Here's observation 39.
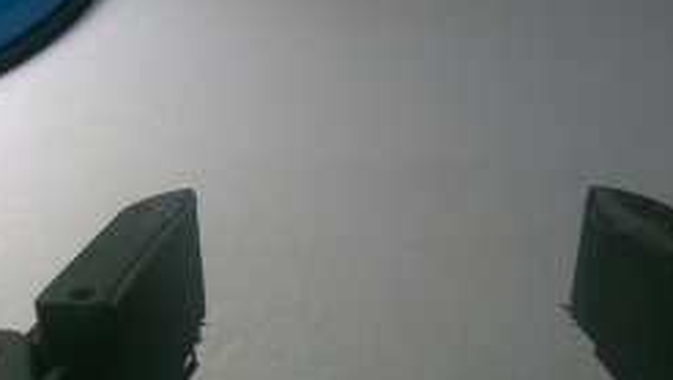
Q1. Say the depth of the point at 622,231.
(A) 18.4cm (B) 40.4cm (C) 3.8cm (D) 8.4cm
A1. D

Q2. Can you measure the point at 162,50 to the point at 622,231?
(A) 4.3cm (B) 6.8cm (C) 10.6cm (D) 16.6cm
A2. D

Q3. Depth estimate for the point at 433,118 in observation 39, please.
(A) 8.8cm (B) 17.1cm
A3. B

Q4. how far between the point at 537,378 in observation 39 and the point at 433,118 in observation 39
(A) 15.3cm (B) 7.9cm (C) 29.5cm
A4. B

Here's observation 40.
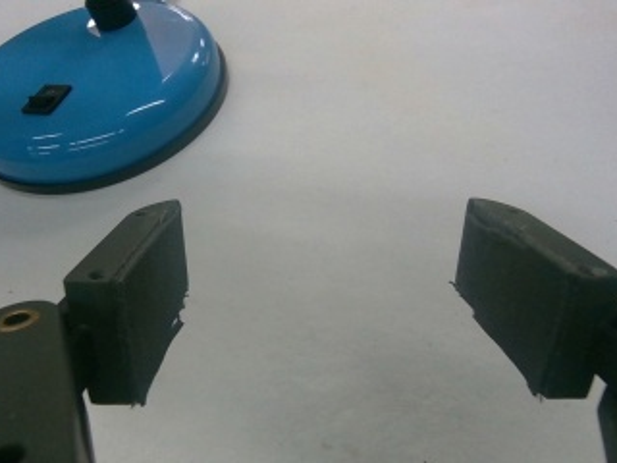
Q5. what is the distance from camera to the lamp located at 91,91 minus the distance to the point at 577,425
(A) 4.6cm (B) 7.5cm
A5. B

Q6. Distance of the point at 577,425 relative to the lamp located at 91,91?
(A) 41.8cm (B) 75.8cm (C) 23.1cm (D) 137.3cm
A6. C

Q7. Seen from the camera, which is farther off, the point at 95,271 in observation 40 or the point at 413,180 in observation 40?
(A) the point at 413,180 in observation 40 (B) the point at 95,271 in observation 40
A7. A

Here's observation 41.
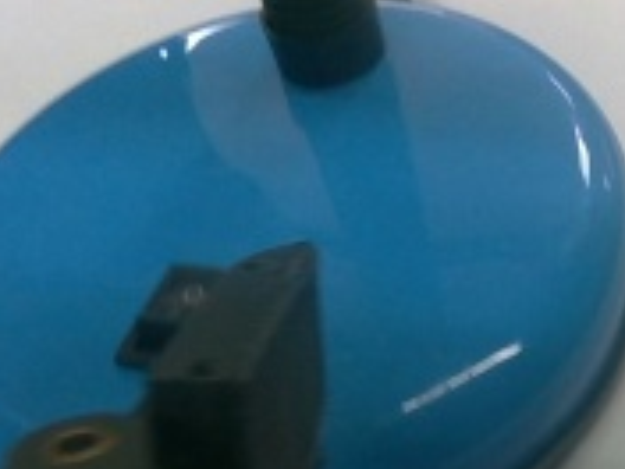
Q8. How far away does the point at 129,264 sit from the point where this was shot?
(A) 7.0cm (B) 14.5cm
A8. B

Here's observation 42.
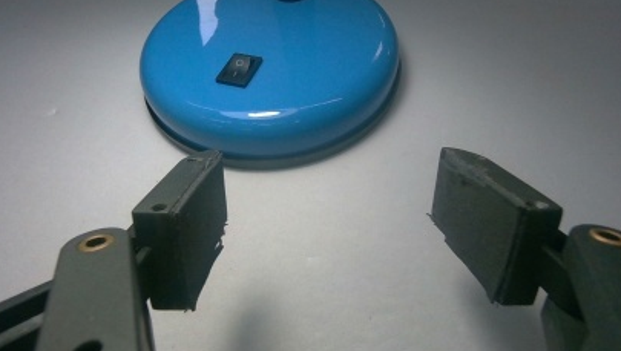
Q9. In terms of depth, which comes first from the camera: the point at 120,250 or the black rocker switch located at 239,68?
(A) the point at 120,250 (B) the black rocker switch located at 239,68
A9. A

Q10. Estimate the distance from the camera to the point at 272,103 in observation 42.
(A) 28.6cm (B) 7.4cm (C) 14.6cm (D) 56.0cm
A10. C

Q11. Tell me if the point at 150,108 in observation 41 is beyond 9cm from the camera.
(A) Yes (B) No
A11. A

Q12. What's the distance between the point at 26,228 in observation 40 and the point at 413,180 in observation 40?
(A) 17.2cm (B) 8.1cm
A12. A

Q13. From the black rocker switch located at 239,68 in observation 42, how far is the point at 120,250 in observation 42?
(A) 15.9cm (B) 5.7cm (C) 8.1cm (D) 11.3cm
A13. D

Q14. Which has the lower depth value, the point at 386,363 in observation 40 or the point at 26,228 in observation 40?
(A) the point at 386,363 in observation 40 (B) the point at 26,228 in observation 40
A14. A

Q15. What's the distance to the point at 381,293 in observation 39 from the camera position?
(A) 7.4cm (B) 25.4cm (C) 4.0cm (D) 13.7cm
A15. D

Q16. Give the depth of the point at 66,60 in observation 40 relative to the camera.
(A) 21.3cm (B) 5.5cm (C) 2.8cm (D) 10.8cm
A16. A

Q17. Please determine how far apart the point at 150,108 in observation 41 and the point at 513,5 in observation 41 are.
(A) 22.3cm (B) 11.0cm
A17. B

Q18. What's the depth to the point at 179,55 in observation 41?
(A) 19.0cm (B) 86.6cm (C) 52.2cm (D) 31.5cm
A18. A

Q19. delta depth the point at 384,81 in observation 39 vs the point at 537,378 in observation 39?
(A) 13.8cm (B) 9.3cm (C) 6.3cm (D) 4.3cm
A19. C

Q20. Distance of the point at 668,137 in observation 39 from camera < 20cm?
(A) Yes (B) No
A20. A

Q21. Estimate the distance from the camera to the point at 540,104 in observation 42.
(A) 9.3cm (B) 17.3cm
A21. B

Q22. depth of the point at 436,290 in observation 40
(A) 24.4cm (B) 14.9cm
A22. B

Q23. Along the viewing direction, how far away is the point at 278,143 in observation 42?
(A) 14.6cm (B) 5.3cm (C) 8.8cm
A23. A

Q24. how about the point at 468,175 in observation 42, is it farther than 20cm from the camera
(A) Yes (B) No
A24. B

